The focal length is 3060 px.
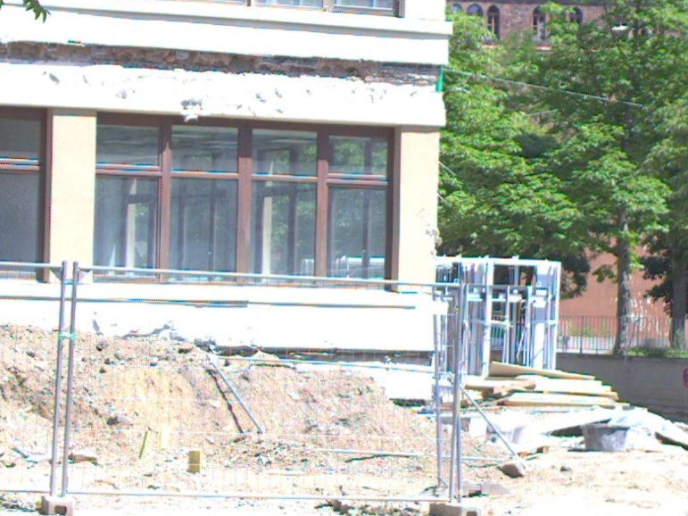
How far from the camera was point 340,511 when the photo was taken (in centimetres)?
2687

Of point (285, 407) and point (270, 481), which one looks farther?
point (285, 407)

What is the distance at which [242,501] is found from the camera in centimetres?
2759

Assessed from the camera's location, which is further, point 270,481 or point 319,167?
point 319,167

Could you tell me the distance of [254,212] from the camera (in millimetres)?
53214

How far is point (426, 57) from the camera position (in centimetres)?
4761

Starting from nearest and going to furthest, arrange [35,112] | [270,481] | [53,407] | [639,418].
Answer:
[270,481]
[53,407]
[35,112]
[639,418]

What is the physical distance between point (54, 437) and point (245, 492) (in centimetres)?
472

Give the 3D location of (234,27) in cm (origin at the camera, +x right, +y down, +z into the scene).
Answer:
(-165, -344, 4608)

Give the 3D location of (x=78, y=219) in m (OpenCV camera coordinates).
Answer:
(-3.94, -0.57, 45.14)

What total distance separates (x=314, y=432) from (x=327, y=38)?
13.2 metres

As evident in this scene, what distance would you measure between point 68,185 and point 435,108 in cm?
613

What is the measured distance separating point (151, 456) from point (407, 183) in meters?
15.0

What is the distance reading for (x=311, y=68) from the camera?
46765mm

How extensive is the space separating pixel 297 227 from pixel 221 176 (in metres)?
6.95

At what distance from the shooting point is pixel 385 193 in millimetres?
47906

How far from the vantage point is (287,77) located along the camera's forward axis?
4667cm

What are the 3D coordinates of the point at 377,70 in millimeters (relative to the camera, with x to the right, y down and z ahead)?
(506, -2885, 47447)

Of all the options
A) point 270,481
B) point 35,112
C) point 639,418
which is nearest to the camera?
point 270,481

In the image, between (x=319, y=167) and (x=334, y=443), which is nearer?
(x=334, y=443)

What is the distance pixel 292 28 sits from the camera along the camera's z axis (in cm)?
4654

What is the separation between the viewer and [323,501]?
28943 millimetres

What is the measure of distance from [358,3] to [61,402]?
1486 cm
